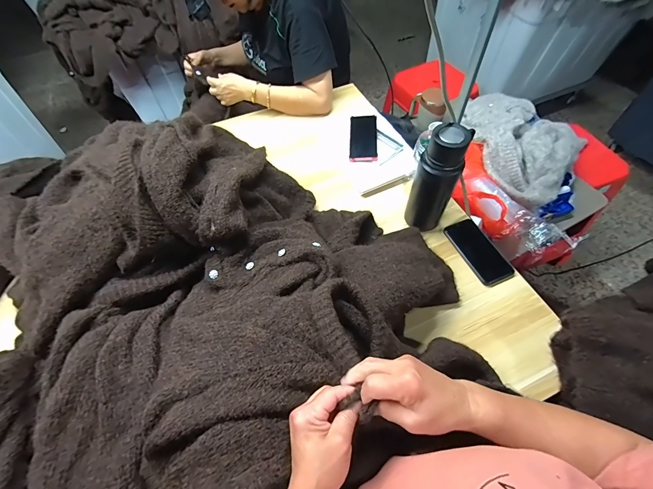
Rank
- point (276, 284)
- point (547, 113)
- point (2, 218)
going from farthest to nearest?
1. point (547, 113)
2. point (2, 218)
3. point (276, 284)

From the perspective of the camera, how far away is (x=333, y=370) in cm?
36.1

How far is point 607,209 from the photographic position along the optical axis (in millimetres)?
1530

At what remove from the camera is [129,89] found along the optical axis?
4.083ft

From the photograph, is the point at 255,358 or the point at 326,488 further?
the point at 255,358

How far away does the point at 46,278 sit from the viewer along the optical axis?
512mm

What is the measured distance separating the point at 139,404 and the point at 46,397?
13.0 centimetres

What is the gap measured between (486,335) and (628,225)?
142.1 cm

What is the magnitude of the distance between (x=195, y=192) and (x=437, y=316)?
0.506 m

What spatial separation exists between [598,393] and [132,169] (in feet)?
2.722

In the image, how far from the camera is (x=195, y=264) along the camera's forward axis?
559 mm

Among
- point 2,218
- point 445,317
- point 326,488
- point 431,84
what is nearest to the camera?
point 326,488

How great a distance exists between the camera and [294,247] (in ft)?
1.771

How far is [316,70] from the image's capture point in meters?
0.891

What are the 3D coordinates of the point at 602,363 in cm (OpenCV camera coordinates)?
(43.2, 18.7, 49.4)

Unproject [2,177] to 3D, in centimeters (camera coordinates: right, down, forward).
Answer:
(-77.3, -16.1, 75.2)

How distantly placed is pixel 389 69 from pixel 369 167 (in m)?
1.827

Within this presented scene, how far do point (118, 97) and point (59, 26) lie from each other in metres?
0.372

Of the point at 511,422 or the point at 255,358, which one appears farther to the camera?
the point at 255,358

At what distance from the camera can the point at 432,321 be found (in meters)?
0.616

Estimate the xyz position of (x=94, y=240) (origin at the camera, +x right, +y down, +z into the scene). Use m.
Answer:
(-0.386, -0.007, 0.522)

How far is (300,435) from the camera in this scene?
0.299 metres

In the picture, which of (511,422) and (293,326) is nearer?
(511,422)
